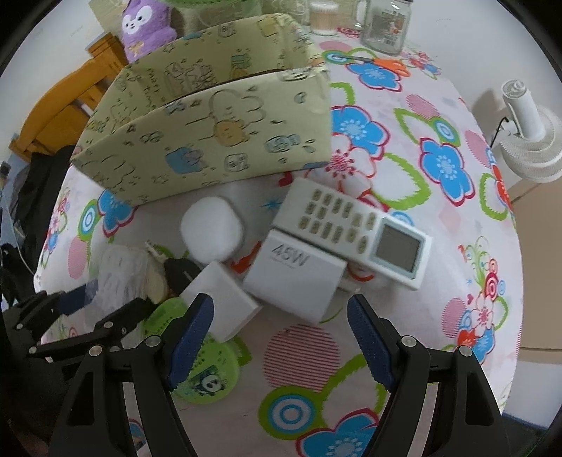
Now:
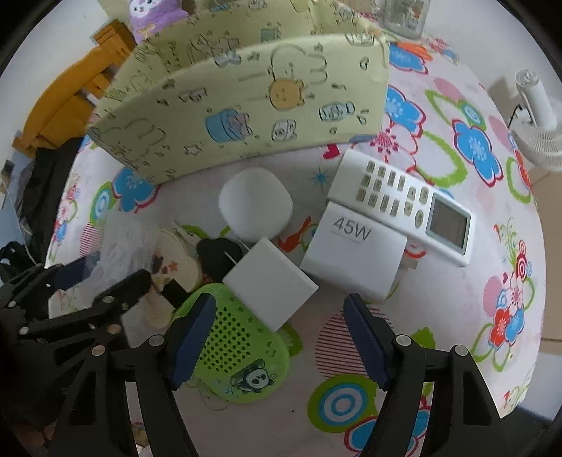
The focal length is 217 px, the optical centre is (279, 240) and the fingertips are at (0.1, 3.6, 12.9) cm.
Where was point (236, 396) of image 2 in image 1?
[194, 398]
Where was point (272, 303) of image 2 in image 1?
[220, 318]
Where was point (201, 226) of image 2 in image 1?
[169, 247]
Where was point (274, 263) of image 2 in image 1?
[221, 284]
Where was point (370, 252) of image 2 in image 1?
[306, 277]
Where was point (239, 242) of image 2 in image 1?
[196, 263]
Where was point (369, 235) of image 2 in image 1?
[307, 260]
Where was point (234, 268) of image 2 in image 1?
[188, 286]
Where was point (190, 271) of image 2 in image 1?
[157, 286]
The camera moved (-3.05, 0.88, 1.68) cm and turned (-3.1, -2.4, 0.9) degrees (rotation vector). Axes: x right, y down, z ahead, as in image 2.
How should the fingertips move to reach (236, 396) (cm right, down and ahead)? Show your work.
Same point in image 1: (194, 398)
Lens distortion: too large to triangulate
Depth ~ 12.8 cm
Right of the camera ~ -3.2 cm
Down from the camera ~ 11.6 cm
Offset = (right, down, depth) - fingertips = (-3.2, 11.6, 12.8) - (0.1, 3.6, 12.9) = (-3.3, 8.0, -0.1) cm
Between the fingers? no
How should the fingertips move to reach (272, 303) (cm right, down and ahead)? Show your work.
Same point in image 1: (220, 318)
Lens distortion: too large to triangulate
Depth ~ 12.2 cm
Right of the camera ~ -0.4 cm
Down from the camera ~ 3.7 cm
Offset = (right, down, depth) - fingertips = (-0.4, 3.7, 12.2) - (0.1, 3.6, 12.9) = (-0.5, 0.1, -0.7) cm
Between the fingers? yes
